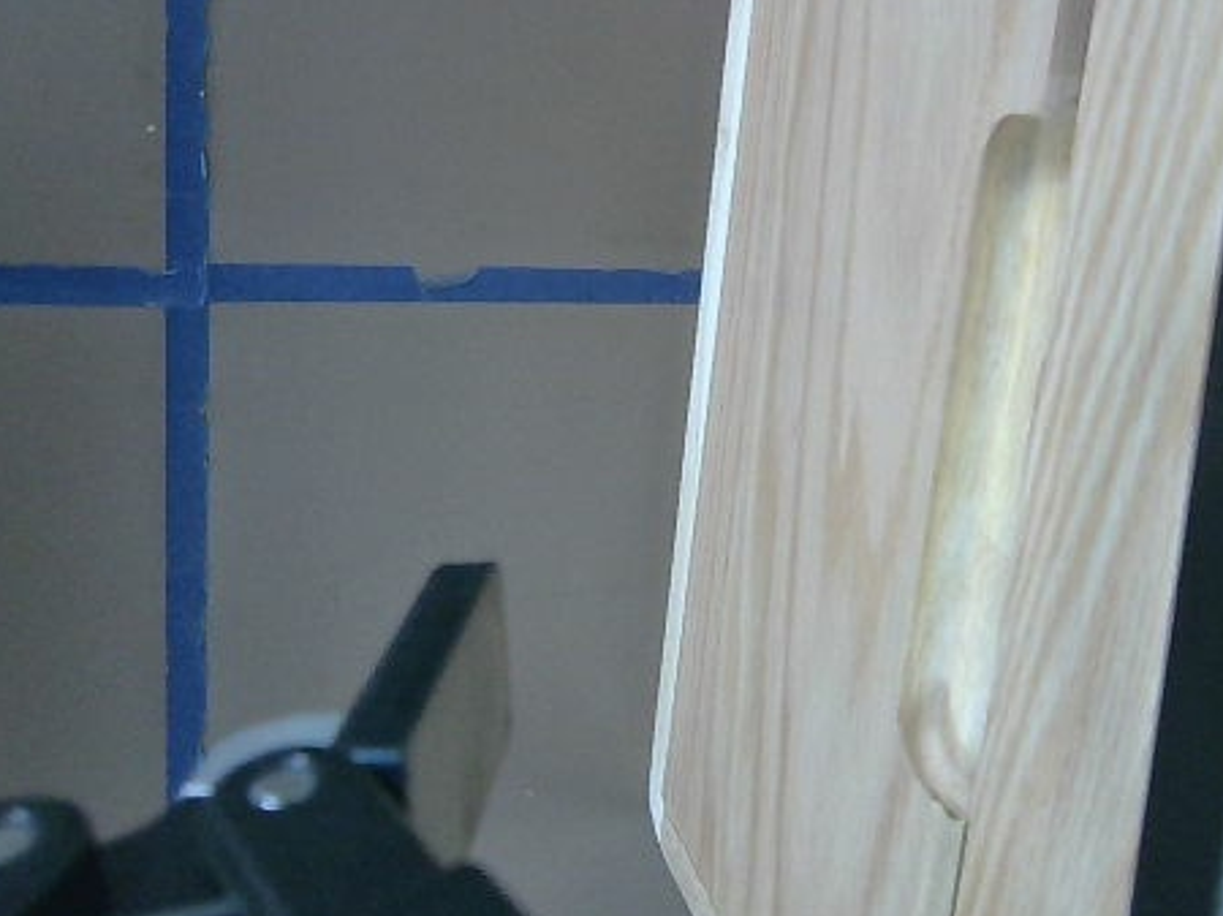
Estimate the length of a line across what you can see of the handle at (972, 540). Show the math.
True size ≈ 12.3 cm
Edges: (935, 794), (1035, 119)
Apparent size = √((1035 - 935)² + (794 - 119)²) = 682 px
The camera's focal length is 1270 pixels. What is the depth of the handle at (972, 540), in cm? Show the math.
Distance from the camera = focal length × true size / apparent size = 1270 × 12.3 / 682 = 22.9 cm
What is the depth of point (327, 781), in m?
0.101
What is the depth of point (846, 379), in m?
0.270
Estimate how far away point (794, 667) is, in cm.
28.9
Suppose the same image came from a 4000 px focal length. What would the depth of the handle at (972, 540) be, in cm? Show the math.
Distance from the camera = focal length × true size / apparent size = 4000 × 12.3 / 682 = 72.1 cm
